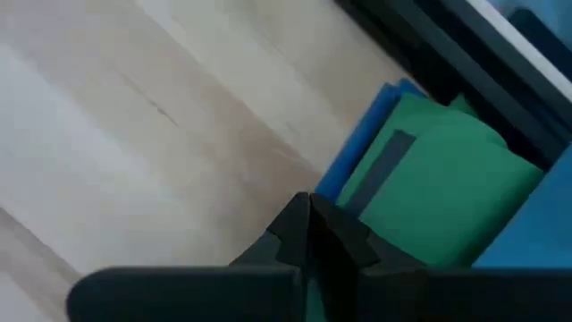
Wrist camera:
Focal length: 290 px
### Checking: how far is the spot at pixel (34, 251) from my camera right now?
4 inches

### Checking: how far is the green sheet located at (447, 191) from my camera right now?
3 inches

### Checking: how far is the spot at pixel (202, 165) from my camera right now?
4 inches

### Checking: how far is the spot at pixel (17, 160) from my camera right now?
4 inches

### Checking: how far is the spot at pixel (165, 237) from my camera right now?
4 inches

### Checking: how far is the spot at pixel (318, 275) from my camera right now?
4 inches

